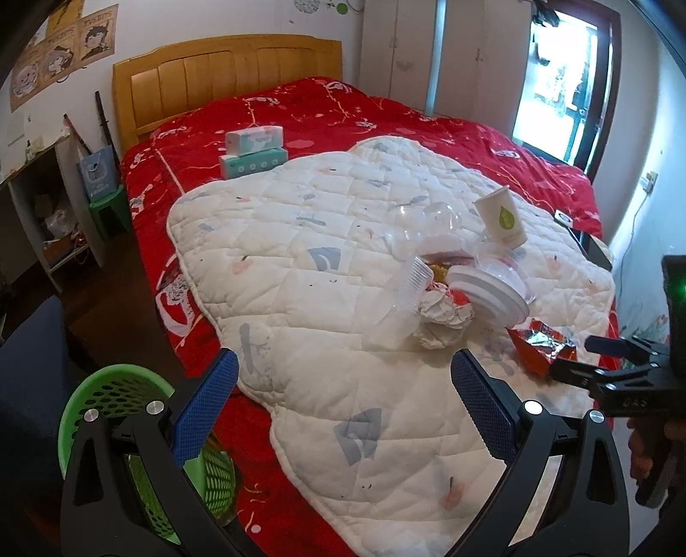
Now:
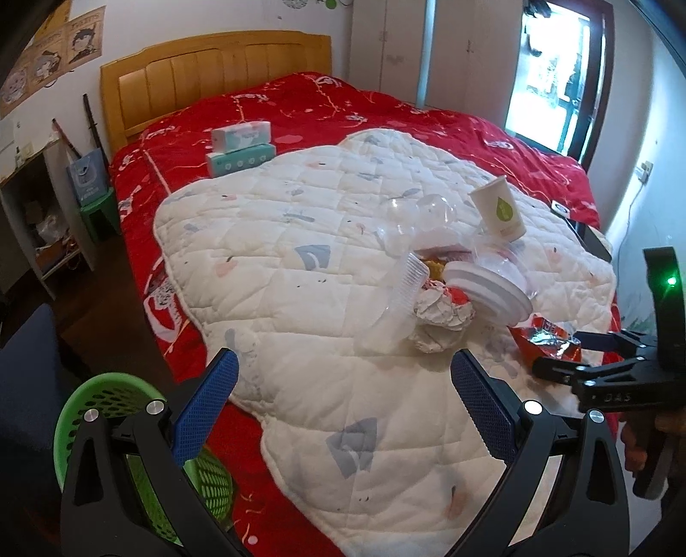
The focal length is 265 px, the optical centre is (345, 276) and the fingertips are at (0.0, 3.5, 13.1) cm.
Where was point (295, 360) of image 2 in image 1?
[306, 354]
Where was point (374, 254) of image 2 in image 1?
[382, 258]
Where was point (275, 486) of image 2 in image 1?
[282, 472]
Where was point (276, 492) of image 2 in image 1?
[283, 478]
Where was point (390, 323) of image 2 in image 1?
[395, 322]
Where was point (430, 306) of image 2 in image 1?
[433, 306]
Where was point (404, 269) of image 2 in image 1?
[410, 272]
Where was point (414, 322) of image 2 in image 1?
[418, 320]
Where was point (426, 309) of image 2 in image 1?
[429, 309]
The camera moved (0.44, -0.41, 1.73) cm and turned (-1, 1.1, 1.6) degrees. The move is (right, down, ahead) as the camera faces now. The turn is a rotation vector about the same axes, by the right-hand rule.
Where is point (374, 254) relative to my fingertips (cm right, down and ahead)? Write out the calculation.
Match in image 1: (382, 258)
Lens distortion: small
With the camera's turn undone = (382, 258) rotated by (1, -1.1, -1.6) degrees = (376, 252)
Disparity in x = 376 - 374 = 2 px, too small to triangulate
Depth by eye ≈ 31.0 cm
Right of the camera = (x - centre x) × depth / focal length = (374 - 345) × 31.0 / 265 = 3.4 cm
Down from the camera = (y - centre y) × depth / focal length = (254 - 276) × 31.0 / 265 = -2.6 cm
From the fingertips = (right, down, depth) - fingertips = (3.4, -2.6, 31.0) - (0.0, 3.5, 13.1) = (3.4, -6.1, 17.9) cm
Would closing now pinch that exact spot? no
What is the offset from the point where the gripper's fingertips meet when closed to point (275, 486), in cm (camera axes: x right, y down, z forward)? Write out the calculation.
Match in image 1: (282, 472)
Lens distortion: too large to triangulate
Depth by eye ≈ 16.7 cm
Right of the camera ≈ -6.0 cm
Down from the camera ≈ 17.8 cm
From the fingertips = (right, down, depth) - fingertips = (-6.0, 17.8, 16.7) - (0.0, 3.5, 13.1) = (-6.0, 14.3, 3.6) cm
Would closing now pinch that exact spot? no
